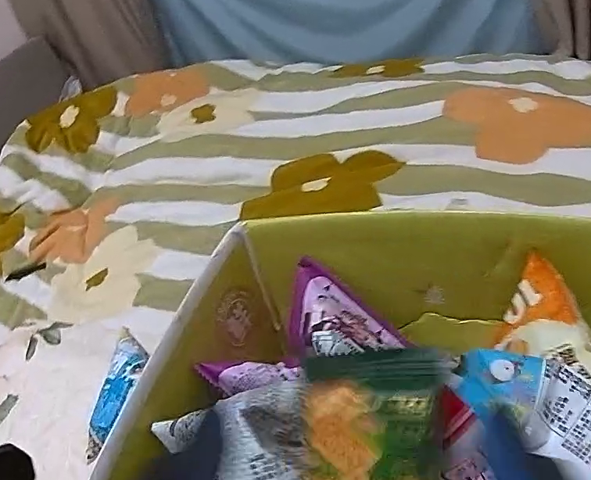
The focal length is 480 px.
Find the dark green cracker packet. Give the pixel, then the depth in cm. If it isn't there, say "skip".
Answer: (377, 461), 15 cm
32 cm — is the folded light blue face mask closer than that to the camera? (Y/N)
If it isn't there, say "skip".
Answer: skip
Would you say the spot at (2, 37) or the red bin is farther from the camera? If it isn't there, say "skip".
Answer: skip
